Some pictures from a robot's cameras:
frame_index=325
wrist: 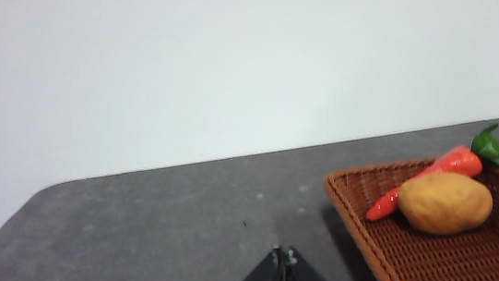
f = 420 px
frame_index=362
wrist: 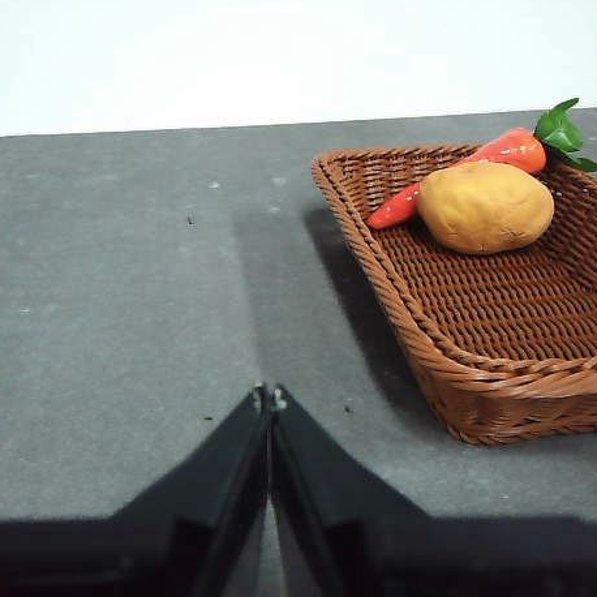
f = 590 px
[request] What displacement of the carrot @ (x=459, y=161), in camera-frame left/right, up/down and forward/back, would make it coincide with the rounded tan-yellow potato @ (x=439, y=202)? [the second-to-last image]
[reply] 4.5 cm left, then 4.3 cm down, then 6.0 cm back
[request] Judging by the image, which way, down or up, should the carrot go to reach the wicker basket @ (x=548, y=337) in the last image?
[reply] down
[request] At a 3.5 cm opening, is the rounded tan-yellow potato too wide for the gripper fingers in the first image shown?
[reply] yes
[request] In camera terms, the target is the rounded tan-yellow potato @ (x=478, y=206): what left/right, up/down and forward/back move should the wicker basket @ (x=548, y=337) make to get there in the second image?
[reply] 2.4 cm left, then 8.3 cm up, then 4.9 cm forward
